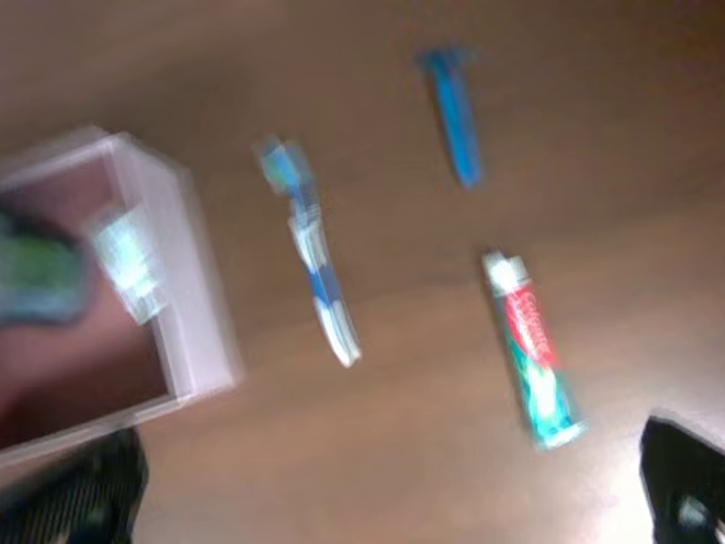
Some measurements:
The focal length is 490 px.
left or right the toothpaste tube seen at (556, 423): right
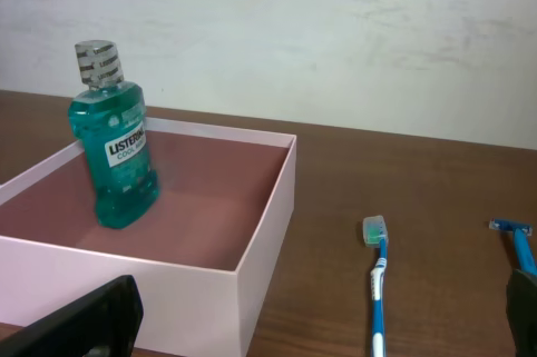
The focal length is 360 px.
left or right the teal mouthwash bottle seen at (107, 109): left
